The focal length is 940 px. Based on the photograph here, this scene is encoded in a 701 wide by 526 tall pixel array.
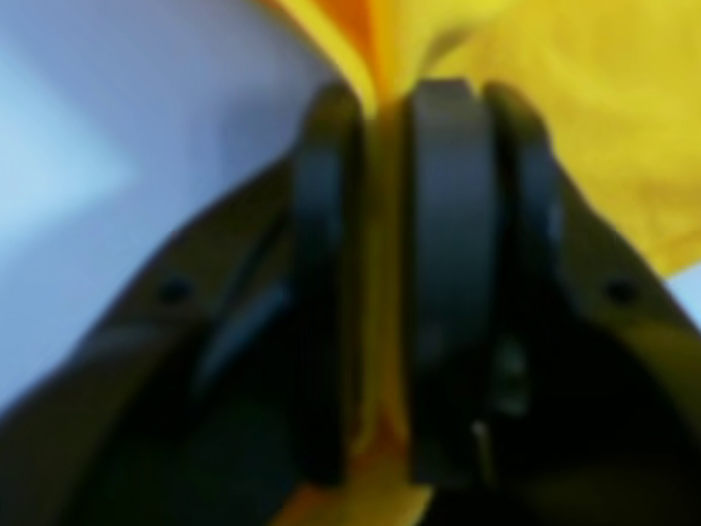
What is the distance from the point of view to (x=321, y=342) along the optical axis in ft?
0.303

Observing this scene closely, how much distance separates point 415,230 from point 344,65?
0.094 ft

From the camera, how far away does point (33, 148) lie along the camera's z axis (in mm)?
122

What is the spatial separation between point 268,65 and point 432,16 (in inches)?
0.89

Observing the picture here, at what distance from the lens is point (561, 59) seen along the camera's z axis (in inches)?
4.63

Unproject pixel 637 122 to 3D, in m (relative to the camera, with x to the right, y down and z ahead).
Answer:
(0.037, -0.018, 0.118)

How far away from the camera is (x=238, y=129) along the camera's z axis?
0.401 ft

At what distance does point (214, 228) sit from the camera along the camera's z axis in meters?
0.097

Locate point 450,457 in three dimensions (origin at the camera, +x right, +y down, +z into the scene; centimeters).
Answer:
(1.0, 2.0, 9.8)

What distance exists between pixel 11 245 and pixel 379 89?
52 millimetres

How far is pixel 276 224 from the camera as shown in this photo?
0.321 ft

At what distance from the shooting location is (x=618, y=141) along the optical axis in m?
0.118

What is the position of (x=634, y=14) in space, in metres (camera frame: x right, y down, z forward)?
(0.036, -0.032, 0.117)

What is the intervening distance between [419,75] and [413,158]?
2.2 cm

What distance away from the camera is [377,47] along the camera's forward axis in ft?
0.361

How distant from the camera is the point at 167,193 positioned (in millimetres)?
124
